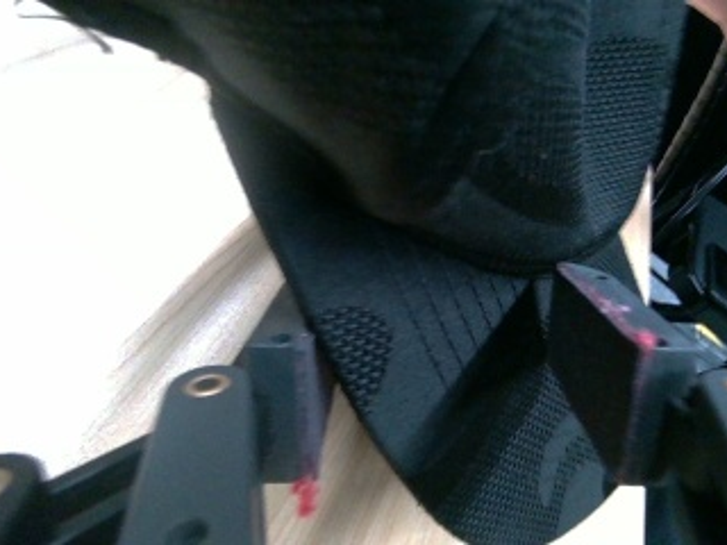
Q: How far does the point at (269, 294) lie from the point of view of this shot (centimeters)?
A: ~18 centimeters
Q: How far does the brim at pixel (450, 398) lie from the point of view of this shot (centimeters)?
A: ~12 centimeters
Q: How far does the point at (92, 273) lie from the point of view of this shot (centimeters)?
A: ~16 centimeters
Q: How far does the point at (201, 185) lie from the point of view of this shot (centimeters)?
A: ~19 centimeters
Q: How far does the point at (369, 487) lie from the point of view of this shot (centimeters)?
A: ~15 centimeters
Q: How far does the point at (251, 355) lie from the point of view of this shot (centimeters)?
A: ~8 centimeters
